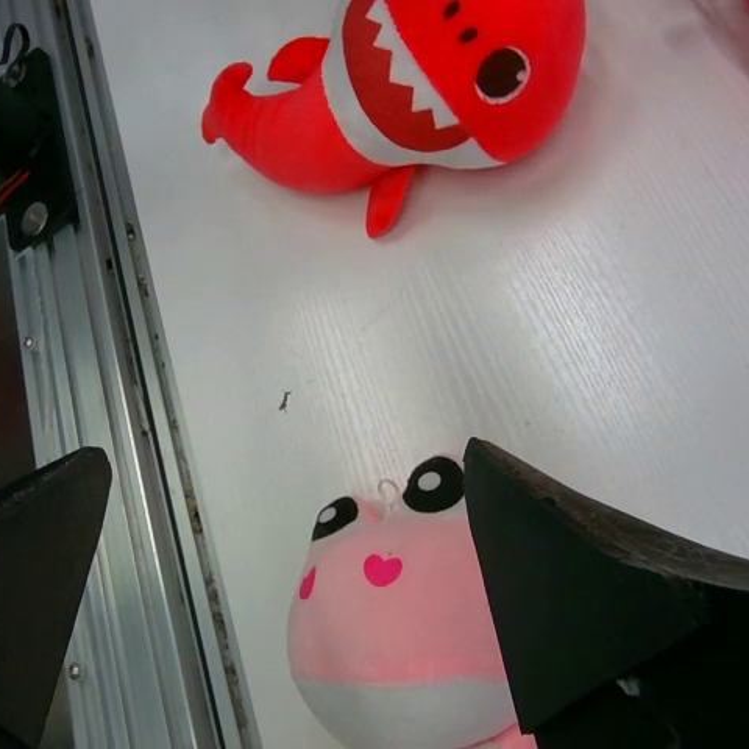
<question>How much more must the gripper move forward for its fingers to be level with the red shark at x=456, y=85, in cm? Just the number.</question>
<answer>18.9</answer>
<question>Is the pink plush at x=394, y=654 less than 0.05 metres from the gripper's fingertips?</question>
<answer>No.</answer>
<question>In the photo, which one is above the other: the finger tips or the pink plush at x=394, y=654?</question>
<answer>The finger tips.</answer>
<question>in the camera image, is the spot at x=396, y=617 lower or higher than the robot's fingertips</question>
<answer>Lower.</answer>
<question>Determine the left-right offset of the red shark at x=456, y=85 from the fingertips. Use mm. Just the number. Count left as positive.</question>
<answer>-72</answer>
